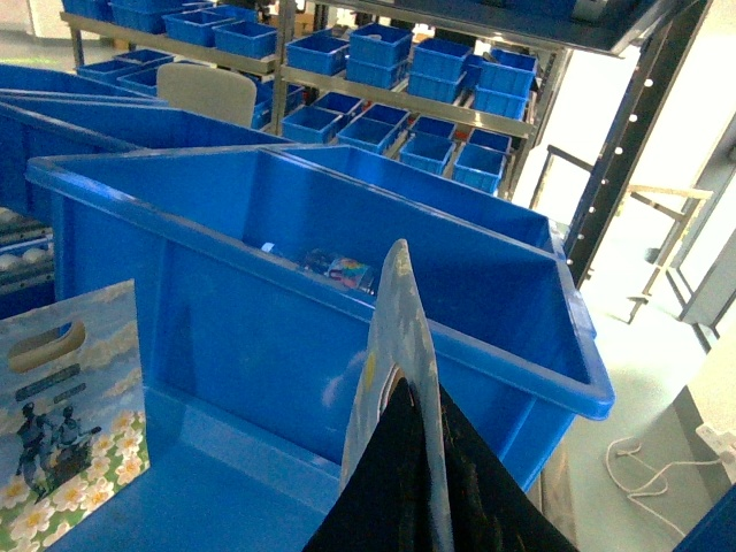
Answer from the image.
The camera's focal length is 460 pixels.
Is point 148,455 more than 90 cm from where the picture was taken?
No

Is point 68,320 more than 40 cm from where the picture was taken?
No

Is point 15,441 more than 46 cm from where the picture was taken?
No

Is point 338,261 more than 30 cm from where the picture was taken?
Yes

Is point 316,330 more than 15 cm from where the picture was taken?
Yes

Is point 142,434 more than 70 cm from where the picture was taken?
No

